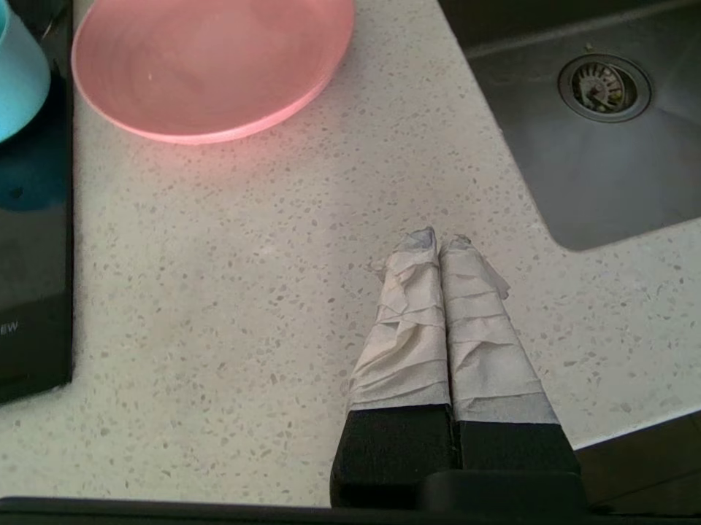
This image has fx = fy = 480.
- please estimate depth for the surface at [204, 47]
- Around 391 mm
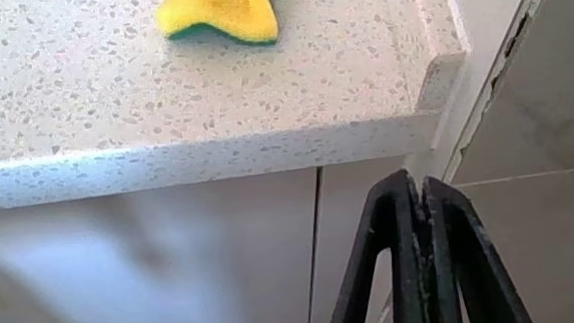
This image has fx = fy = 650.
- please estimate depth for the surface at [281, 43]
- Around 333 mm
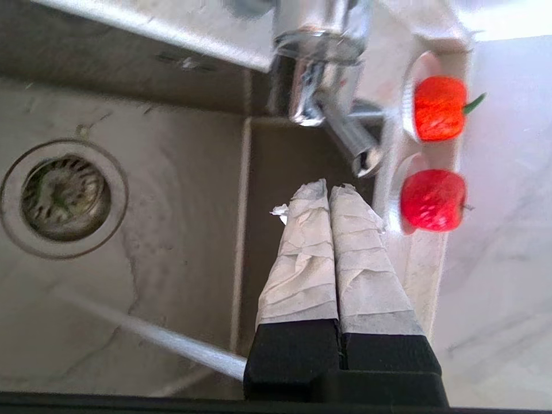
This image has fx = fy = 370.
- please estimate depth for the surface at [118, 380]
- Around 478 mm
